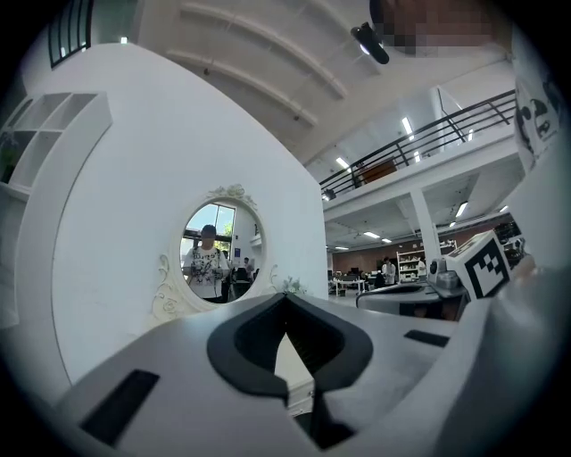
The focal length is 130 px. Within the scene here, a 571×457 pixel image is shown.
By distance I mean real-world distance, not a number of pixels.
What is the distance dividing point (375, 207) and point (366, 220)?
36.80 inches

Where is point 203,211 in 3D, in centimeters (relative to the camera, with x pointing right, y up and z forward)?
(-42.6, 9.0, 66.0)

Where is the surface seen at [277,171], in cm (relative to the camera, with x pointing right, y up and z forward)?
(-5.7, 46.9, 106.4)

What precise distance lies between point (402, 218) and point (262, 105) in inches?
201.52

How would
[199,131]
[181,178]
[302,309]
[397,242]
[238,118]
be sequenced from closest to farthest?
[302,309], [181,178], [199,131], [238,118], [397,242]

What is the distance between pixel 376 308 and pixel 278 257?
73.8 cm

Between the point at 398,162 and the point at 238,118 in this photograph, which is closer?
the point at 238,118

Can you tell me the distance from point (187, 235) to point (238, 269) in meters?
0.318

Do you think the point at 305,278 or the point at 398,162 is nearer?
the point at 305,278

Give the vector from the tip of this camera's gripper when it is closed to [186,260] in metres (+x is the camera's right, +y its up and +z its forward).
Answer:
(-0.469, -0.096, 0.448)

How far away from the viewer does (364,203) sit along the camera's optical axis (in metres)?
2.425

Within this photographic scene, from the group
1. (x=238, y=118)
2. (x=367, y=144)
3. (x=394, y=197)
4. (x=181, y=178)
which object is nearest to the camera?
(x=181, y=178)

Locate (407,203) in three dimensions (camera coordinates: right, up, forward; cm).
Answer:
(256.1, 53.7, 222.7)

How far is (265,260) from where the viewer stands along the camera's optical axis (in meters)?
0.789

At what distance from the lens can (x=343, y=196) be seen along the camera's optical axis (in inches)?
109.41

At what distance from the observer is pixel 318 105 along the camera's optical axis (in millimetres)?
3216

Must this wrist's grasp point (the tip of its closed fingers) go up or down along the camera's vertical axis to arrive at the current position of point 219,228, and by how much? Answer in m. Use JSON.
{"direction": "up", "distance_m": 0.053}

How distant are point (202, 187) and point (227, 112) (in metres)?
0.804

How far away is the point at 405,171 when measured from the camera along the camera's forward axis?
5.678 ft

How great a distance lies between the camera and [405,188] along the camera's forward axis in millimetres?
1780

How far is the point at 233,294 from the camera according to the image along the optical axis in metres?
0.651

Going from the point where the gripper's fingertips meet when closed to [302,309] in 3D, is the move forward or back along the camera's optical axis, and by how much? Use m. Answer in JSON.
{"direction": "back", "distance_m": 0.028}

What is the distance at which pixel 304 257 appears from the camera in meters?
1.006

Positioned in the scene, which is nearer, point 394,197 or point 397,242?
point 394,197

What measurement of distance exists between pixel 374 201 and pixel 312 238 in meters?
1.943

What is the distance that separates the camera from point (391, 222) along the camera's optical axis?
3.312m

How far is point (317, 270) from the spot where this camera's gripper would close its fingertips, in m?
1.030
